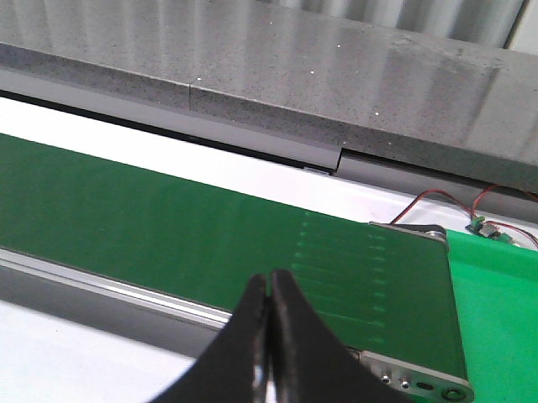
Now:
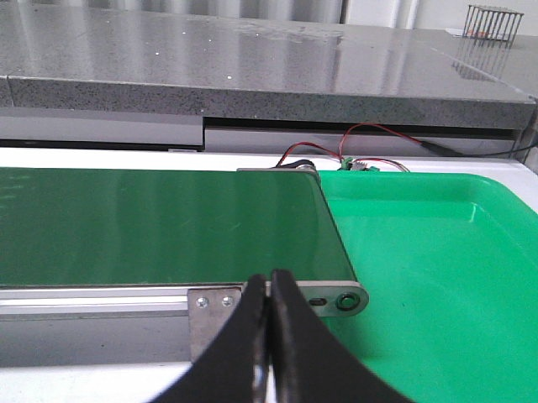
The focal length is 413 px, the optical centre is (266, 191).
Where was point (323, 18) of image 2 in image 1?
[486, 37]
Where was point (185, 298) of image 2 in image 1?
hidden
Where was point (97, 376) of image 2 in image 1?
hidden
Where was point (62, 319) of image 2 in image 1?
[213, 331]
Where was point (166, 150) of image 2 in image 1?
[302, 168]
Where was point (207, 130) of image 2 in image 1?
[343, 157]
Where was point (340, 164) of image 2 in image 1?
[469, 221]
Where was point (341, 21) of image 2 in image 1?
[506, 44]
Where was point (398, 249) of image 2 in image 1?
[512, 336]
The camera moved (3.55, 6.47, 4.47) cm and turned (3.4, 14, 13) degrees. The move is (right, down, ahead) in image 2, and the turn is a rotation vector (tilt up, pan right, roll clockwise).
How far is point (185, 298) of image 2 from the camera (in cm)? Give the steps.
Same point in image 1: hidden, so can't triangulate
Estimated depth ≈ 25.8 cm
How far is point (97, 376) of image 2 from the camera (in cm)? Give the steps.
Same point in image 1: hidden, so can't triangulate
Estimated depth ≈ 27.7 cm
